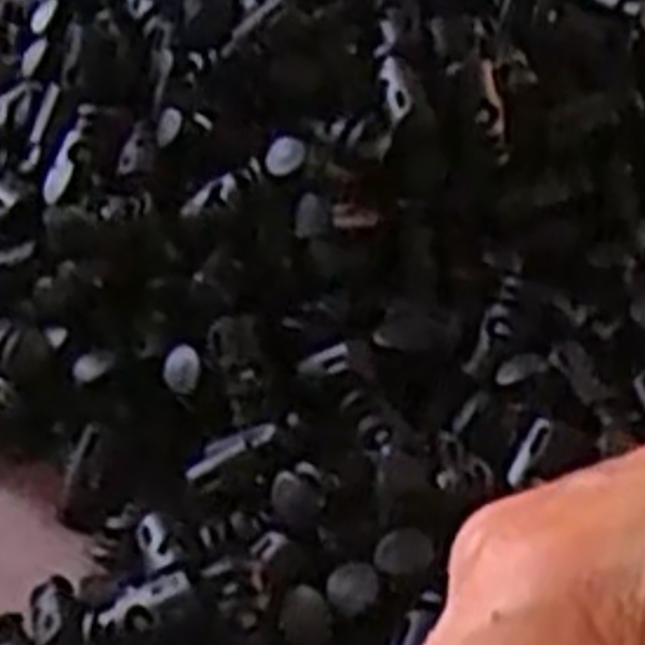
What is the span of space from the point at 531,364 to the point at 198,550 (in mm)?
91

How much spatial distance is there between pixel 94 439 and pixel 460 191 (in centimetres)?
11.1

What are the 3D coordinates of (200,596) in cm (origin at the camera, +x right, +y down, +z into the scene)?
(-2.6, 6.0, 31.7)

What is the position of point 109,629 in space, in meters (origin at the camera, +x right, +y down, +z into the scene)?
(-0.046, 0.067, 0.320)

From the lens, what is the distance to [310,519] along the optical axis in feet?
1.083

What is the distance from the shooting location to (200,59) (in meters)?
0.384

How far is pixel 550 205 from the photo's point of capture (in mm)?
369

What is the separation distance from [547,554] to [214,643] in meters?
0.130

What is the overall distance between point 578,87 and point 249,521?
14.2 cm

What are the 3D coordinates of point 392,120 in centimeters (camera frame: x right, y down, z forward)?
(1.8, -5.1, 36.3)

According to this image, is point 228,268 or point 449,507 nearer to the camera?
point 449,507

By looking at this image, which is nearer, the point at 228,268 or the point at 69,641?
the point at 69,641

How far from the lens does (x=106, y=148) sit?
380 millimetres

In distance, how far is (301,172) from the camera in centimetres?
36.1

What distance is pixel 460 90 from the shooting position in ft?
1.217

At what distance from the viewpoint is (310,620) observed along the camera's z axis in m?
0.315

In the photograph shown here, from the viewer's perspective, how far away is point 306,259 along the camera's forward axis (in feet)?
1.194

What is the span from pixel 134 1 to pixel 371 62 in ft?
0.270

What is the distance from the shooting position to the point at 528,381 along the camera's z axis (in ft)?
1.146

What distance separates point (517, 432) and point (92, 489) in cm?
10.4
